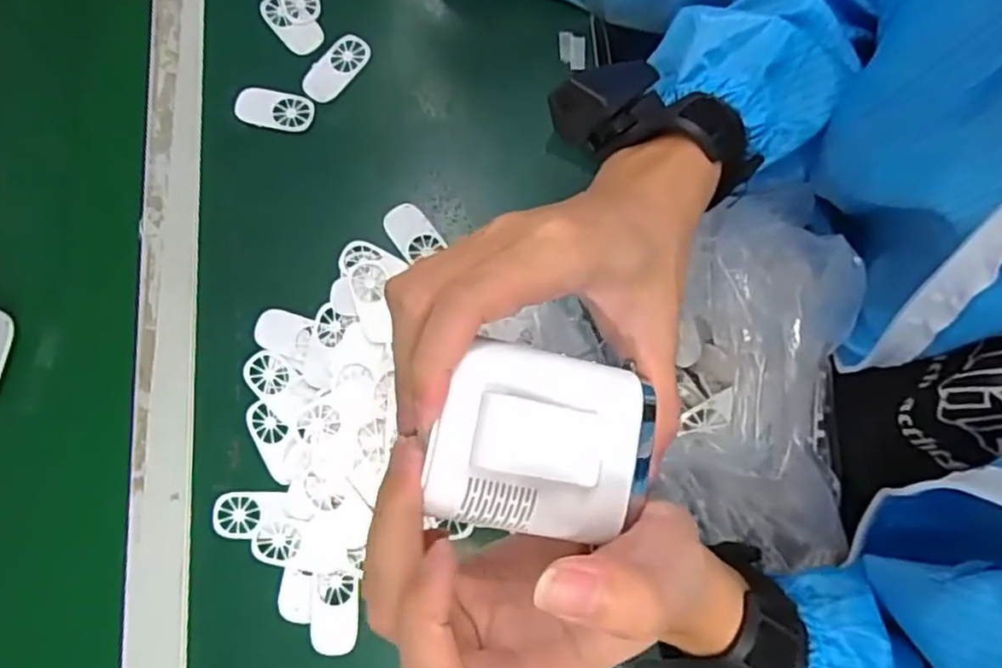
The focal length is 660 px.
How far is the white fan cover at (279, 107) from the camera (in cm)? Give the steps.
Edges: (234, 102), (314, 117)
Actual size ≈ 6.0 cm
Apparent size = √((314 - 234)² + (117 - 102)²) = 81 px
Distance = focal length · actual size / apparent size = 660 · 6.0 / 81 = 48.9 cm
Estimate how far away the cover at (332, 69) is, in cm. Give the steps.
Edges: (308, 97), (364, 41)
Actual size ≈ 6.0 cm
Apparent size = √((364 - 308)² + (97 - 41)²) = 79 px
Distance = focal length · actual size / apparent size = 660 · 6.0 / 79 = 50.1 cm
